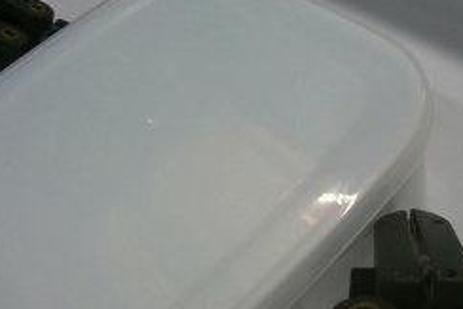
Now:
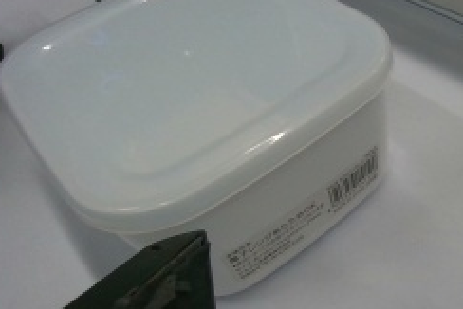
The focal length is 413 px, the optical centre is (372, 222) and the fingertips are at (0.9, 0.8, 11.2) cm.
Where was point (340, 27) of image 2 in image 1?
[356, 64]
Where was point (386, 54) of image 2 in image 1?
[423, 102]
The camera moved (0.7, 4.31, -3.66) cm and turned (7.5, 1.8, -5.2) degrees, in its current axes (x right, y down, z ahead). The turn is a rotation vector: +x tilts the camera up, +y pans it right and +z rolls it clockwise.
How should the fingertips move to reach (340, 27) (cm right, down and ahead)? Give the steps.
In image 1: (356, 64)
Lens distortion: small
Without the rotation = (356, 64) rotated by (-7.5, -1.8, 5.2) degrees = (355, 122)
Parallax in y = 122 - 27 = 95 px
Pixels from centre = 122 - 222 = -100 px
Depth = (focal length · move down - pixels from centre · move ahead) / parallax = (413 · 4.31 - (-100) · (-3.66)) / 95 = (1780.03 - 366) / 95 = 1414.03 / 95 = 14.9 cm
Right of the camera = (x - centre x) · depth / focal length = (340 - 372) · 14.9 / 413 = -1.2 cm
Down from the camera = (y - centre y) · depth / focal length = (27 - 222) · 14.9 / 413 = -7.0 cm
Offset = (right, down, depth) - fingertips = (-1.2, -7.0, 14.9) - (0.9, 0.8, 11.2) = (-2.1, -7.8, 3.7) cm
Between the fingers? no
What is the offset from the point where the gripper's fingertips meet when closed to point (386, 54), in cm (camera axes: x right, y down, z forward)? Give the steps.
In image 1: (423, 102)
Lens distortion: small
Without the rotation = (423, 102) rotated by (-7.5, -1.8, 5.2) degrees = (417, 163)
Parallax in y = 163 - 54 = 109 px
Pixels from centre = 163 - 222 = -59 px
Depth = (focal length · move down - pixels from centre · move ahead) / parallax = (413 · 4.31 - (-59) · (-3.66)) / 109 = (1780.03 - 215.94) / 109 = 1564.09 / 109 = 14.3 cm
Right of the camera = (x - centre x) · depth / focal length = (386 - 372) · 14.3 / 413 = 0.5 cm
Down from the camera = (y - centre y) · depth / focal length = (54 - 222) · 14.3 / 413 = -5.8 cm
Offset = (right, down, depth) - fingertips = (0.5, -5.8, 14.3) - (0.9, 0.8, 11.2) = (-0.4, -6.6, 3.1) cm
Between the fingers? no
